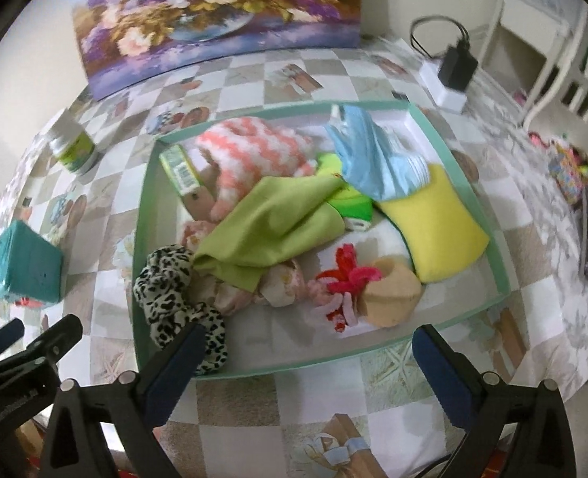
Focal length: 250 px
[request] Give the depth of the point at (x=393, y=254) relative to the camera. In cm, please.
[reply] Its depth is about 18.8cm.
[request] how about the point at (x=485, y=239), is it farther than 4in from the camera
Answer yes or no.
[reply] Yes
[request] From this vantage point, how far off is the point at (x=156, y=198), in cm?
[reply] It's about 21.5cm away.
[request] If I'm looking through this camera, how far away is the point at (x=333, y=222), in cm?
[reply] Its depth is about 17.4cm.
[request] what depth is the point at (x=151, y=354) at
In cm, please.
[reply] Its depth is about 15.0cm.
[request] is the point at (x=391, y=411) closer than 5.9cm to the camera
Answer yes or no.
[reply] No
